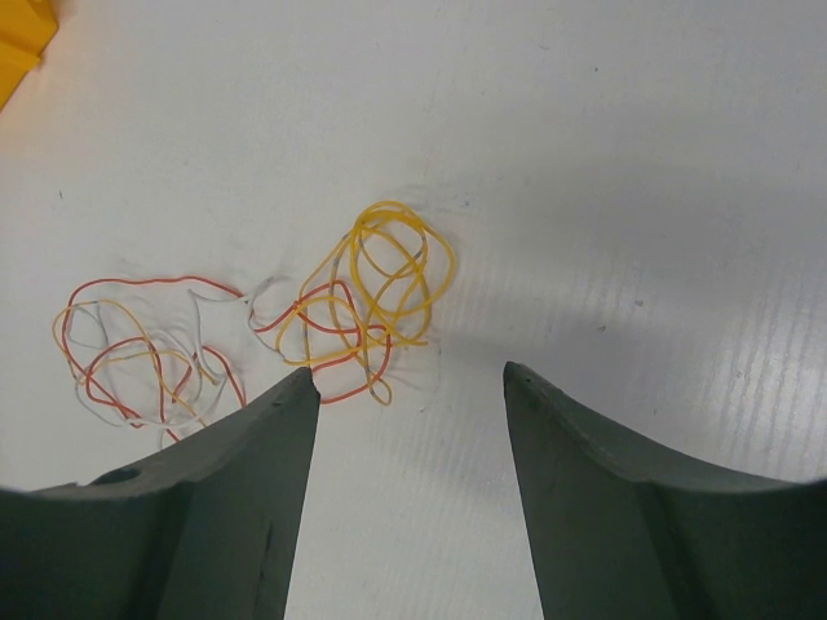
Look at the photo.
How far does the hand need to go straight ahead to be even with the yellow bin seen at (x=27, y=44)?
A) 7.6 inches
B) 11.8 inches
=> B
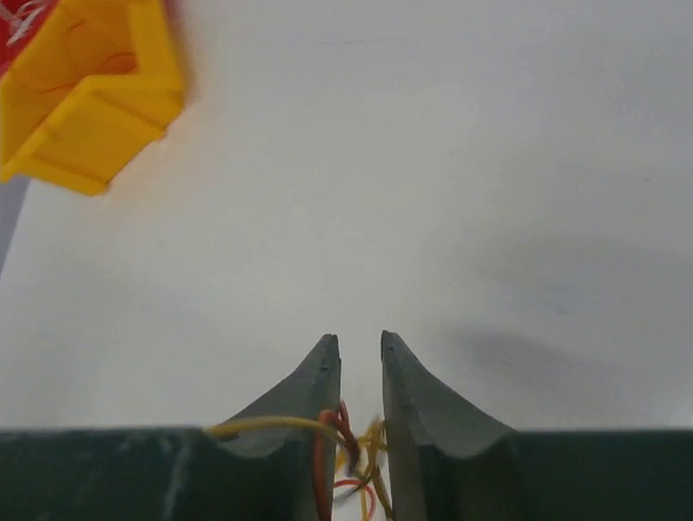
How far does the hand need to go straight ahead to be even with the yellow bin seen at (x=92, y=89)?
A) 21.0 inches
B) 10.1 inches
=> B
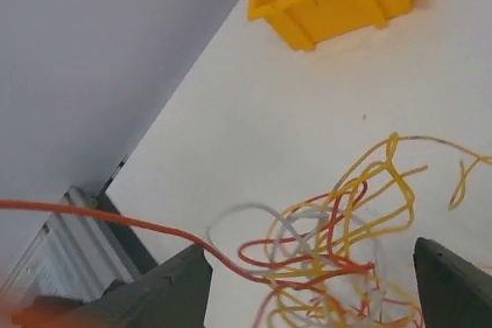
How far does the hand need to go straight ahead to be even with the yellow bin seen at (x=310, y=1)?
A) 14.0 inches
B) 6.6 inches
C) 29.6 inches
=> A
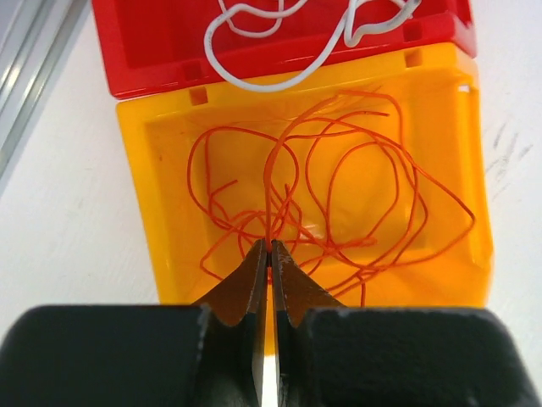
How far does the hand need to go straight ahead to be even with the yellow bin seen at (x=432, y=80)?
A) 2.3 inches
B) 4.9 inches
=> A
